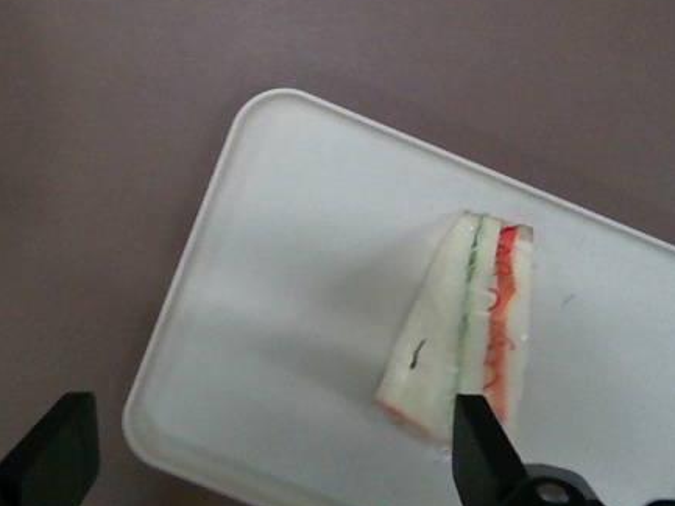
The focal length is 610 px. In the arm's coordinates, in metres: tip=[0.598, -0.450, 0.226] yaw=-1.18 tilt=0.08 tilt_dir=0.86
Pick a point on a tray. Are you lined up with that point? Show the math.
Tray: pixel (292, 279)
Spot straight below the gripper: (317, 259)
Error right in the picture: about -0.016 m
Error up in the picture: about -0.013 m
Picture right, in the arm's axes = (cos(yaw), sin(yaw)) = (cos(-1.18), sin(-1.18)) = (0.381, -0.925)
Picture up, in the arm's axes = (-sin(yaw), cos(yaw)) = (0.925, 0.381)
Move = error right * picture right + error up * picture up = -0.016 * (0.381, -0.925) + (-0.013) * (0.925, 0.381) = (-0.018, 0.010) m
Target = tip + move = (0.598, -0.450) + (-0.018, 0.010) = (0.580, -0.440) m
Length of the move = sqrt((-0.018)^2 + 0.010^2) = 0.021 m
Lined up (within 0.02 m)? 0.021 >= 0.02, so no
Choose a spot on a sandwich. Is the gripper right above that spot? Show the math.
Sandwich: pixel (470, 318)
Spot straight below the gripper: (317, 259)
Error right in the picture: about 0.097 m
Error up in the picture: about -0.038 m
Picture right, in the arm's axes = (cos(yaw), sin(yaw)) = (cos(-1.18), sin(-1.18)) = (0.381, -0.925)
Picture up, in the arm's axes = (-sin(yaw), cos(yaw)) = (0.925, 0.381)
Move = error right * picture right + error up * picture up = 0.097 * (0.381, -0.925) + (-0.038) * (0.925, 0.381) = (0.002, -0.104) m
Target = tip + move = (0.598, -0.450) + (0.002, -0.104) = (0.600, -0.554) m
Length of the move = sqrt(0.002^2 + (-0.104)^2) = 0.104 m
Lined up (within 0.02 m)? 0.104 >= 0.02, so no
